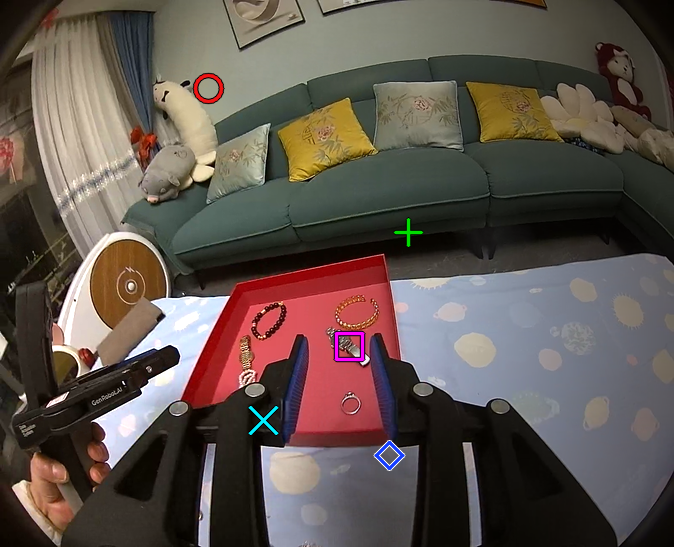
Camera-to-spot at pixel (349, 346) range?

11in.

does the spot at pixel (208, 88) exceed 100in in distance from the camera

No.

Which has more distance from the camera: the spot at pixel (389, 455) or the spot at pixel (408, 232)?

The spot at pixel (408, 232).

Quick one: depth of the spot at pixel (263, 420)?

3in.

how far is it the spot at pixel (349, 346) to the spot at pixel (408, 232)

26in.

